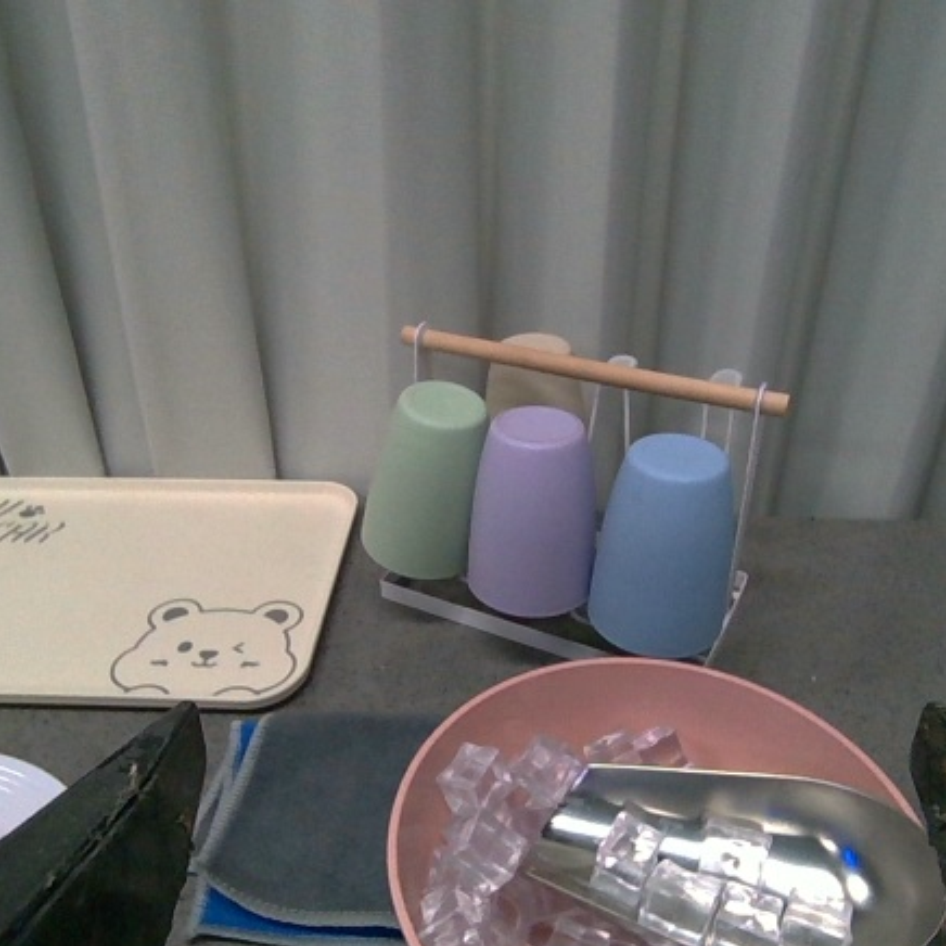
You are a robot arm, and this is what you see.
(1) Which way should you move, and how far in each direction, so you point directly at the metal scoop @ (751, 858)? In centimetres, please. Count right and down as positive.
Solution: (+9.6, +19.5)
(2) What's the along-axis gap between the gripper tips and the metal scoop @ (751, 858)? In centimetres, please.
Solution: 14.0
